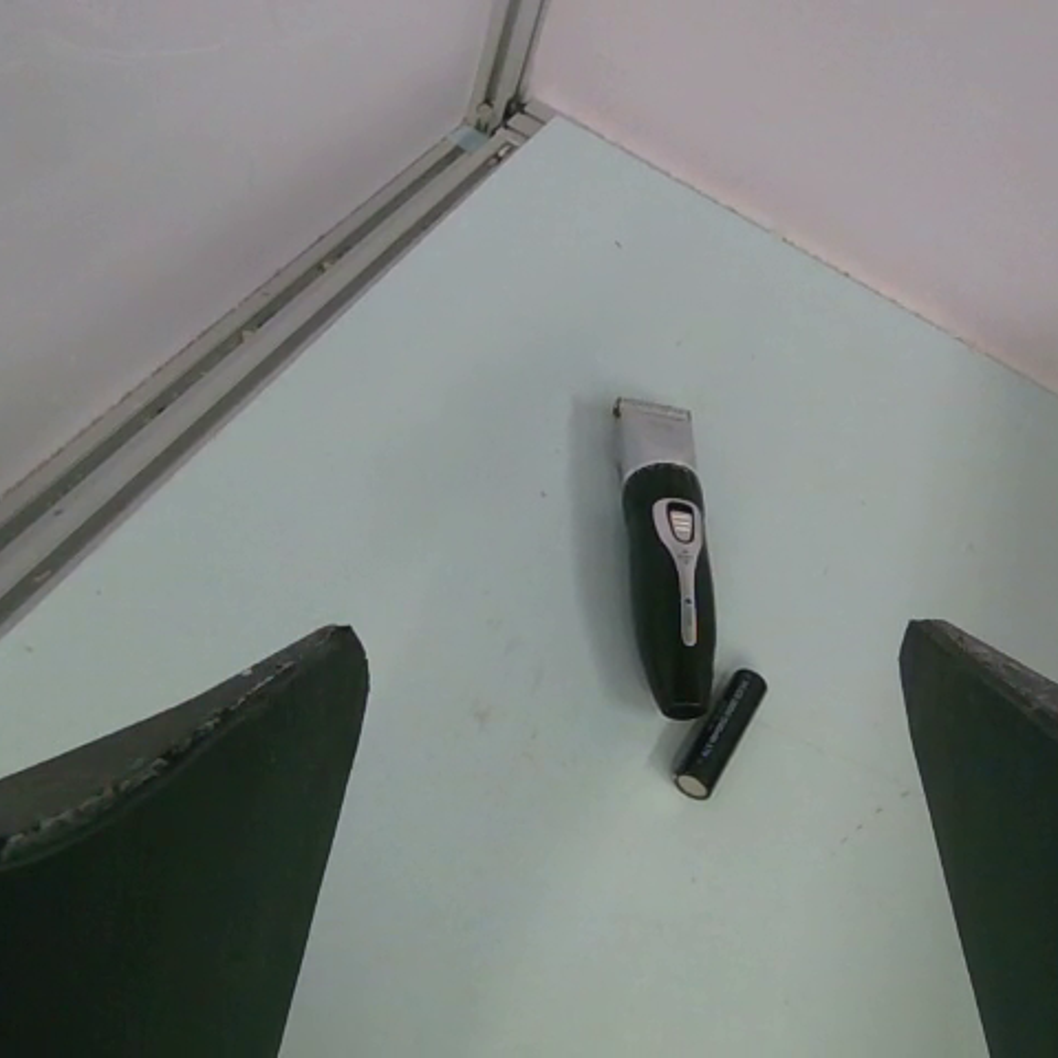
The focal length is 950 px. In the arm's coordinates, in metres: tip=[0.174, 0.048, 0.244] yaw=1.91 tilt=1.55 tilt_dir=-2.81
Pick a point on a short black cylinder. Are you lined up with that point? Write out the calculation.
Short black cylinder: at (706, 754)
Where the gripper would land if lowered vertically: (404, 997)
Gap right in the picture ≈ 0.112 m
Gap up in the picture ≈ 0.102 m
Picture right, in the arm's axes = (cos(yaw), sin(yaw)) = (cos(1.91), sin(1.91)) = (-0.333, 0.943)
Picture up, in the arm's axes = (-sin(yaw), cos(yaw)) = (-0.943, -0.333)
Move = gap right · picture right + gap up · picture up = 0.112 · (-0.333, 0.943) + 0.102 · (-0.943, -0.333) = (-0.133, 0.072) m
New position = tip + move = (0.174, 0.048) + (-0.133, 0.072) = (0.041, 0.120) m
Distance to move = √((-0.133)² + 0.072²) = 0.151 m
Lined up (within 0.02 m)? 0.151 ≥ 0.02, so no
